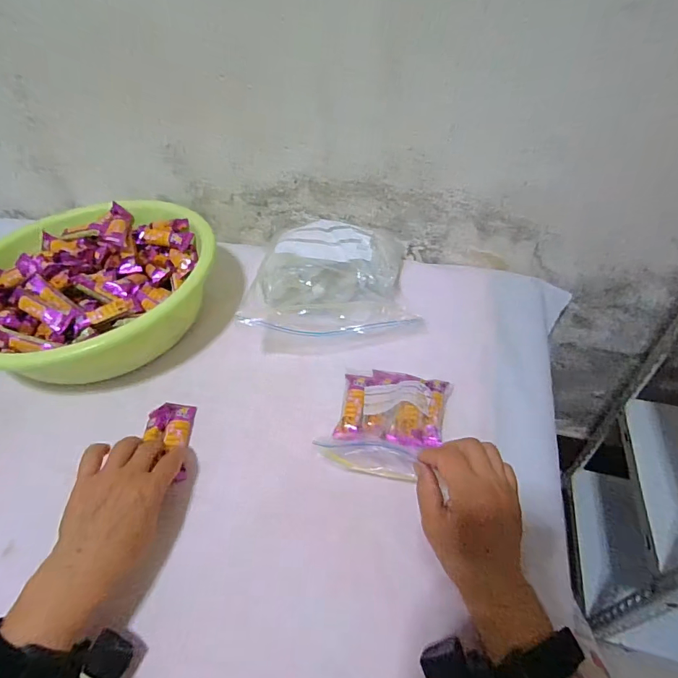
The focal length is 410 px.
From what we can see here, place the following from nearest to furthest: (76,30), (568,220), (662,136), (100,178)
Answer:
(662,136)
(568,220)
(76,30)
(100,178)

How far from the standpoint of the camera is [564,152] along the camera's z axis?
0.525 m

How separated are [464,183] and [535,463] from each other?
38.2 cm

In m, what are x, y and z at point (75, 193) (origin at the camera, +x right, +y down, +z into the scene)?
(-0.500, -0.276, 0.778)

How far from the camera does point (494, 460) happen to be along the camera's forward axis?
13.57 inches

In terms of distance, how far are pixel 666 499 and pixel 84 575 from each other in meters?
0.678

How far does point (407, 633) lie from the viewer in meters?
0.332

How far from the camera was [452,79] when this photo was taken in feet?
1.656

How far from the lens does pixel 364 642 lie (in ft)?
1.099

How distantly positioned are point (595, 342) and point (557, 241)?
0.683 feet

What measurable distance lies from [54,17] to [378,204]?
58.3 cm

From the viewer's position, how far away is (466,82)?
0.503 m

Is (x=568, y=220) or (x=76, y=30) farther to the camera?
(x=76, y=30)

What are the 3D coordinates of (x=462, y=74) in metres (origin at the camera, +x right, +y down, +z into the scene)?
(0.151, -0.321, 0.499)

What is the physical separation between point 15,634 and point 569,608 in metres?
0.430

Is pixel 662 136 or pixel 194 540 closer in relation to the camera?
pixel 194 540

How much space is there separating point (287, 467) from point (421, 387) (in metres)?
0.175

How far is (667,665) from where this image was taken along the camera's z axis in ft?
2.563

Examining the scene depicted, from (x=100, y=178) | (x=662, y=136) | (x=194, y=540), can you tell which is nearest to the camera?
(x=194, y=540)

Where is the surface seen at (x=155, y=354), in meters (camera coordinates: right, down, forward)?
(-0.243, 0.021, 0.542)

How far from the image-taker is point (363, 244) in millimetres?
561

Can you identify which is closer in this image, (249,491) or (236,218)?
(249,491)

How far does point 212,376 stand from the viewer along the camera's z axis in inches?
21.07
